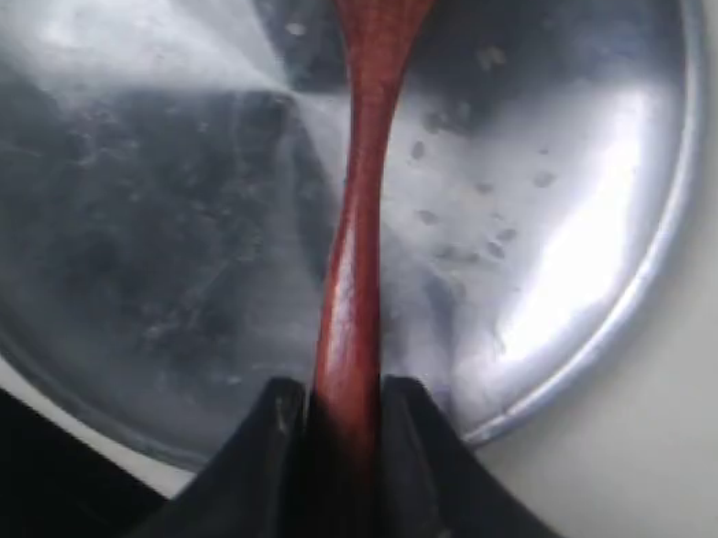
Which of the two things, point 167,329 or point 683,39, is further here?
point 167,329

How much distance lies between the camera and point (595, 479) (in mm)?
188

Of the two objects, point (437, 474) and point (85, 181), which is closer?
point (437, 474)

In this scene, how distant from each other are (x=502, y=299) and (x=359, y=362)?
0.087m

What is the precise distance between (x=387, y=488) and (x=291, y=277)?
0.092m

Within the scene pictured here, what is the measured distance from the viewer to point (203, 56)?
18.0 cm

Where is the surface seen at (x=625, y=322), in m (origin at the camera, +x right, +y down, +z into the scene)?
(0.067, 0.013, 0.172)

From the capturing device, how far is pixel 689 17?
16.3 cm

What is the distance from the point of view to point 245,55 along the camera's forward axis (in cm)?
18.0

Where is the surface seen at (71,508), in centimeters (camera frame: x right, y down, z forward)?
(-8.0, 6.7, 19.2)

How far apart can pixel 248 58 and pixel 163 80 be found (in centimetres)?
2.4

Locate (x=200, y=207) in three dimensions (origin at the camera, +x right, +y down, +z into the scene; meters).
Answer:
(-0.043, -0.017, 0.184)

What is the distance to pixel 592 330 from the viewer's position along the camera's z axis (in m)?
0.173

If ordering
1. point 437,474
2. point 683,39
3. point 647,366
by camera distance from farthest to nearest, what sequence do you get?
point 647,366 → point 683,39 → point 437,474

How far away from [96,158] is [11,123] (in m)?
0.025

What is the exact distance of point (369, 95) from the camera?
0.389 feet

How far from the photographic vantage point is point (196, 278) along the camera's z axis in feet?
0.608

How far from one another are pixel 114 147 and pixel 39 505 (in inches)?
4.04

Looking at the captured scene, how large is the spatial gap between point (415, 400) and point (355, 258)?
0.080 feet

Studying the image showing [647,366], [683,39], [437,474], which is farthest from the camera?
[647,366]

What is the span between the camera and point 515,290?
0.181 meters

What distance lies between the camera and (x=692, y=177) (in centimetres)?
16.7

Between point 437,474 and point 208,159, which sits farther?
point 208,159
